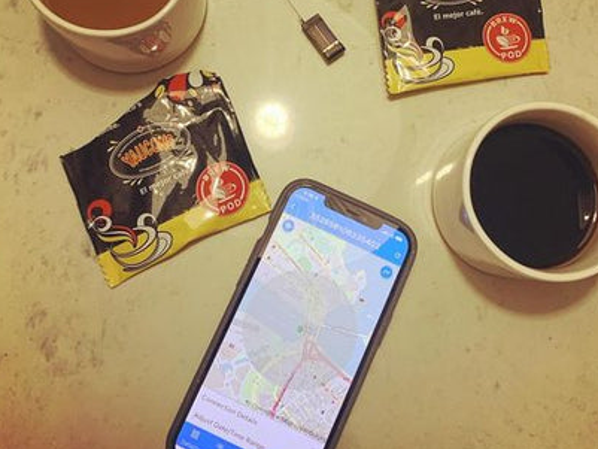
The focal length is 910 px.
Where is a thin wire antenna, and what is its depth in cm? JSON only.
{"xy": [309, 24], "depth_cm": 43.4}
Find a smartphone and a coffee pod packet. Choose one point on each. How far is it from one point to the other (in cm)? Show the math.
Smartphone: at (293, 351), depth ≈ 41.7 cm
Coffee pod packet: at (164, 176), depth ≈ 42.7 cm
Gap in the image plane ≈ 10.0 cm
Depth gap = 42.7 − 41.7 = 1.0 cm
Distance = √(gap in the image plane² + depth gap²) = √(10.0² + 1.0²) = 10.0 cm
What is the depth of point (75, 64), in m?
0.435
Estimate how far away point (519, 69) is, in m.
0.433
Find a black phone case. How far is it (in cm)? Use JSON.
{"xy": [351, 391], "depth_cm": 41.3}
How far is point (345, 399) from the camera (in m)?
0.413
